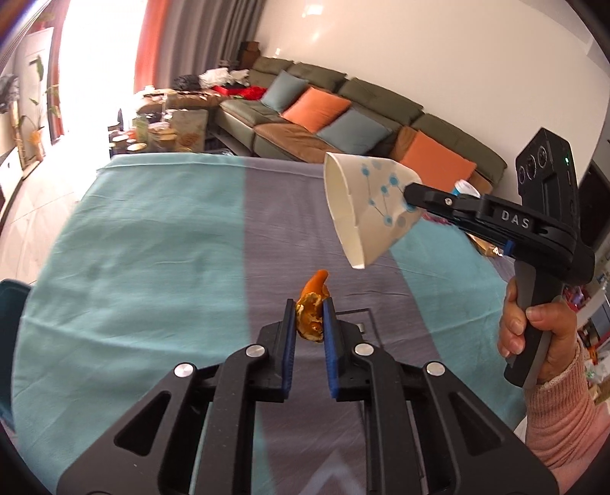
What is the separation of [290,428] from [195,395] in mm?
80

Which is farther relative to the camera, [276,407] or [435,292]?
[435,292]

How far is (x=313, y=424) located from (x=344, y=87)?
2161 mm

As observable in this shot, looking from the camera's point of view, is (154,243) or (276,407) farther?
(154,243)

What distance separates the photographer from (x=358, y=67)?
5.389 feet

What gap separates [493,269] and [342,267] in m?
0.30

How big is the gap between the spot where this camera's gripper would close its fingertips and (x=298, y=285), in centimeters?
5.7

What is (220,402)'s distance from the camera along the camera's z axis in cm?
5.4

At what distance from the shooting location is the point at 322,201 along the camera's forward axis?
0.919 ft

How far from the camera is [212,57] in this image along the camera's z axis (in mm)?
2377

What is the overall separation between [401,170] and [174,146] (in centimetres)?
88.4

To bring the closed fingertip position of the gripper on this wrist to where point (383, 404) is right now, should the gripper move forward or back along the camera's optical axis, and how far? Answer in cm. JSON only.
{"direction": "back", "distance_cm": 7.6}

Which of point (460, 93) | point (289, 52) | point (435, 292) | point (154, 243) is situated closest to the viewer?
point (154, 243)

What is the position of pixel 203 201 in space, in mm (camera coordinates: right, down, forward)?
(-107, -44, 219)

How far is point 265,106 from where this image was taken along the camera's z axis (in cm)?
193.5

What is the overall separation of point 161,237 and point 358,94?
1947 millimetres

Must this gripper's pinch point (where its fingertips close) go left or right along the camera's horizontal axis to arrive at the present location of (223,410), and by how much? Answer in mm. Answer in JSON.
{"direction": "left", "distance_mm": 23}

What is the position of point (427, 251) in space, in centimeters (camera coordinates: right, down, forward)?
(15.4, 0.9, 27.8)

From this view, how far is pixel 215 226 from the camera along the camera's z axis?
0.664 ft

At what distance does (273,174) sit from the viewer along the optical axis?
0.29 meters

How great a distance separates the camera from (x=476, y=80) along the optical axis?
98.0 cm

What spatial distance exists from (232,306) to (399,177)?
16.2cm

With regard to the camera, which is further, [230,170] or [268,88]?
[268,88]

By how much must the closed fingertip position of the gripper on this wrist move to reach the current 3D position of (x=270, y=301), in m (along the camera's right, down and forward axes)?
(-0.028, 0.007, 0.038)

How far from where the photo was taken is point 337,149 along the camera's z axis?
1.52m

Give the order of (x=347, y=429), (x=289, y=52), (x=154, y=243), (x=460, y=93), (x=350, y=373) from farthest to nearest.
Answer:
(x=289, y=52) > (x=460, y=93) > (x=154, y=243) > (x=347, y=429) > (x=350, y=373)

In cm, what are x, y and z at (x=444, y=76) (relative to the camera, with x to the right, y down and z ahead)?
(98.6, -122.0, 114.5)
